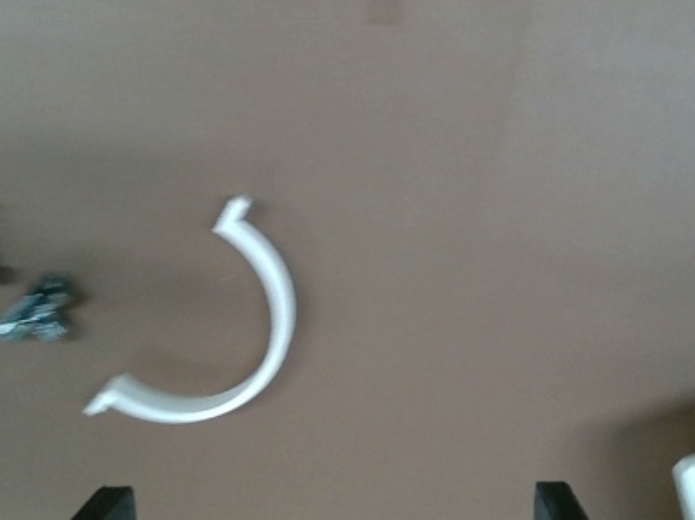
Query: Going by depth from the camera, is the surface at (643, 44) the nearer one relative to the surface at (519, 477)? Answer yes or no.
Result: yes
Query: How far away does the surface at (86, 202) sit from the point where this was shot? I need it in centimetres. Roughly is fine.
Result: around 49 centimetres
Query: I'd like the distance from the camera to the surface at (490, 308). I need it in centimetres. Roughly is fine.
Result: around 50 centimetres
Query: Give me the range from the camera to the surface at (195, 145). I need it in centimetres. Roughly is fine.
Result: around 48 centimetres
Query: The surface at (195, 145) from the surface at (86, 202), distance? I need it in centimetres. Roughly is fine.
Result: around 9 centimetres
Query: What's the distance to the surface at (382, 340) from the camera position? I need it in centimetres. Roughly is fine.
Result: around 51 centimetres
